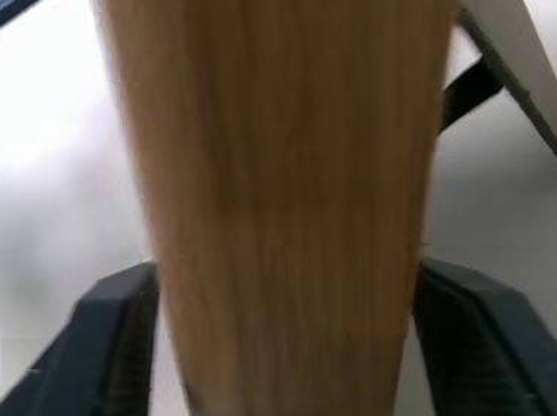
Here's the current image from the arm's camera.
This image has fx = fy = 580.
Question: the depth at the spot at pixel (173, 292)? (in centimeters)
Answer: Its depth is about 7.9 cm.

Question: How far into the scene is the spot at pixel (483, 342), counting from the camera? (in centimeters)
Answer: About 7.1 cm from the camera.

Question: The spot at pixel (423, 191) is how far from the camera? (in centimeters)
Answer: Close to 7.2 cm.

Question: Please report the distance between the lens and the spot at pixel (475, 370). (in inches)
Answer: Estimated at 2.9 in.

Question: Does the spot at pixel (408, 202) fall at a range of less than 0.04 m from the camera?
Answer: No

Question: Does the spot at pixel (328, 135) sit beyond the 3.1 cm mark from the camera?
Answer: Yes

